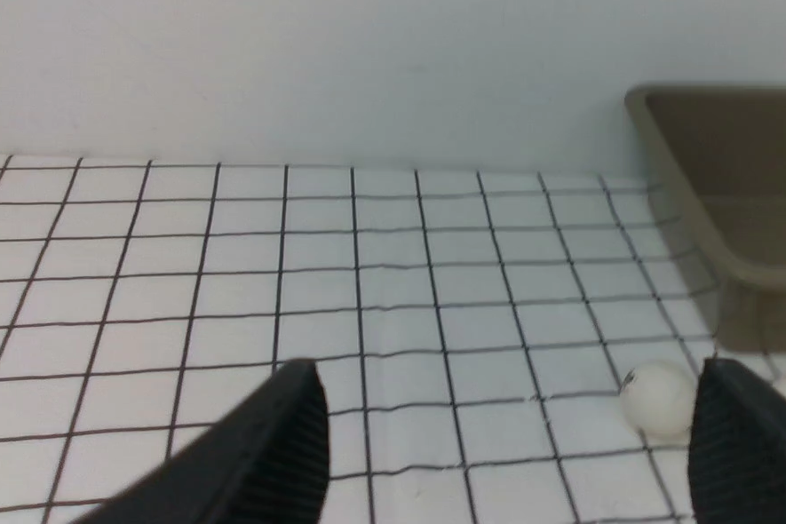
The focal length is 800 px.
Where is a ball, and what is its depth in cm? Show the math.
Pixel: (655, 396)
Edge pixels: (657, 361), (657, 438)
Size in the image = 438 - 361 = 77 px
True size ~ 4.2 cm
Distance = focal length * true size / size in the image = 800 * 4.2 / 77 = 43.6 cm
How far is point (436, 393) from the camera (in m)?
0.457
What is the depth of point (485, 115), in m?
0.585
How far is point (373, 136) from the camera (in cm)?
58.6
